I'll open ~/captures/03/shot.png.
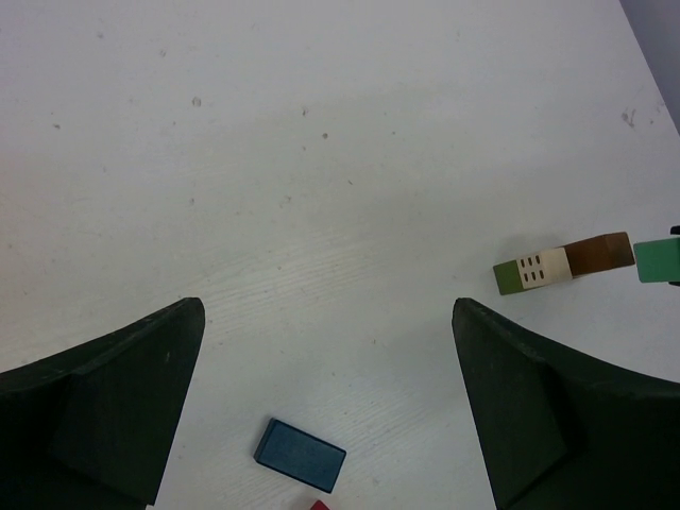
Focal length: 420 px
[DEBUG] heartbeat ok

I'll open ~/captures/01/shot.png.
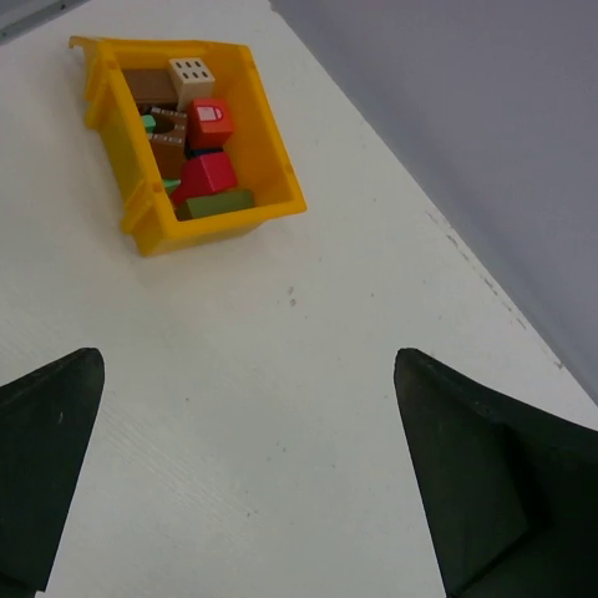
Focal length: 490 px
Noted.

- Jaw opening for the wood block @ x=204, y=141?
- 0.037 meters
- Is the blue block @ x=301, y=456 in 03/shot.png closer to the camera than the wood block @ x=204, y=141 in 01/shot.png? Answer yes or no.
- yes
